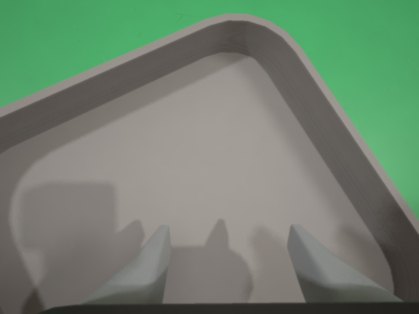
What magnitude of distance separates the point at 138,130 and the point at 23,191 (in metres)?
0.102

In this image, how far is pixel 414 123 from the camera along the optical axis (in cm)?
23.9

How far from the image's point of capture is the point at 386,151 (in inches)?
9.06

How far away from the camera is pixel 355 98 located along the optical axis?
0.780 feet

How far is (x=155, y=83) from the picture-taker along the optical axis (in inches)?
8.51

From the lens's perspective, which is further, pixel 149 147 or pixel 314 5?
pixel 314 5

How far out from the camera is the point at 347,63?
245mm

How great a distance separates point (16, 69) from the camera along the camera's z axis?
8.23 inches

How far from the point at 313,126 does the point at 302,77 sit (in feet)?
0.154

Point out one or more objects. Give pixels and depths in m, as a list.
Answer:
- tray (196,166): 0.205 m

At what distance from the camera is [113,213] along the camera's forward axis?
191mm

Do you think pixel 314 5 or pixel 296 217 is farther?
pixel 314 5

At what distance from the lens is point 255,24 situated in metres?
0.191

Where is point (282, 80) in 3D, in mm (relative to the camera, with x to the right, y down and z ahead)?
(69, -73, 222)

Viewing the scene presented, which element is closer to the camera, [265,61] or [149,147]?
[149,147]

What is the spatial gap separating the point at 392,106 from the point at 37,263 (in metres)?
0.350

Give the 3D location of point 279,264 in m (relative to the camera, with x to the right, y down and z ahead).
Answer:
(0.059, 0.090, 0.197)

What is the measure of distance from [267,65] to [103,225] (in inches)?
8.09
